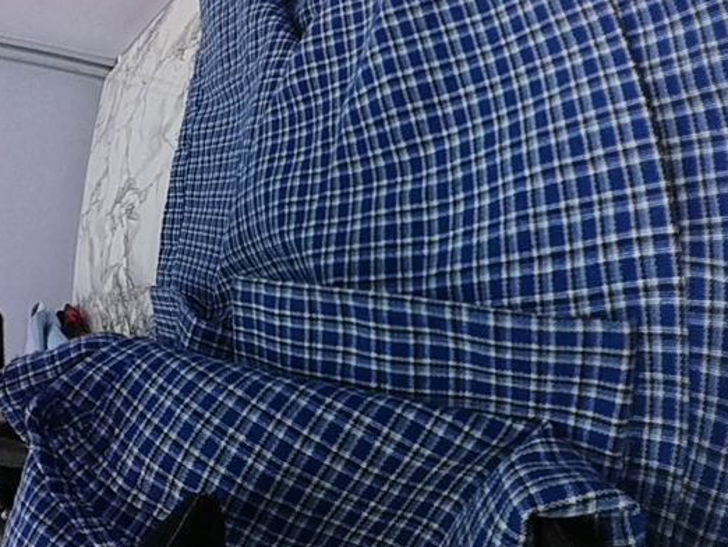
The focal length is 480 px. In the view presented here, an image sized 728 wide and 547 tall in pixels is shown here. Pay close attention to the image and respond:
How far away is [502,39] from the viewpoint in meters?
0.12

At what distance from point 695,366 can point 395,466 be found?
0.07 metres

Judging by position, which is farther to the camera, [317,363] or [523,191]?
[317,363]

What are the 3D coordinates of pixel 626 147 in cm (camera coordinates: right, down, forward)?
(5.9, -2.8, 9.4)

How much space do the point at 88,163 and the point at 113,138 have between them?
0.16 meters

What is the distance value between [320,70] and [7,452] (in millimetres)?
241

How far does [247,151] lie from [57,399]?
119 millimetres

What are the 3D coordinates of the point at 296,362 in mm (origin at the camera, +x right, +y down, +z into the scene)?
(-20, 26, 138)

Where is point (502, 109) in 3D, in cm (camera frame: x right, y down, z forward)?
(3.6, -4.2, 11.6)

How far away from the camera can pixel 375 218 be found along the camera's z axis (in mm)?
138

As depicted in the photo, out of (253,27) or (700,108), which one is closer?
(700,108)

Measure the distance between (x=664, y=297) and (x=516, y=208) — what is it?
0.04 meters

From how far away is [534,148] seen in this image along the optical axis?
0.11 metres

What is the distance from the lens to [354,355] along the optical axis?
0.13 m

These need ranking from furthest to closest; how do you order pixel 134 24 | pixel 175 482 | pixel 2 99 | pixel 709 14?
1. pixel 2 99
2. pixel 134 24
3. pixel 175 482
4. pixel 709 14

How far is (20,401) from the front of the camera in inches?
4.65

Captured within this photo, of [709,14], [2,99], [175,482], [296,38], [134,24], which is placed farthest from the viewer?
[2,99]

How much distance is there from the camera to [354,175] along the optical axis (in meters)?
0.14

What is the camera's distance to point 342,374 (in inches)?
5.06

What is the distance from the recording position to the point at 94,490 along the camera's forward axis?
0.361 feet

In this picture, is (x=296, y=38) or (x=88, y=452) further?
(x=296, y=38)

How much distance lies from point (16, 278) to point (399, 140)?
688 mm

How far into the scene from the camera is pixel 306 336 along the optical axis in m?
0.14
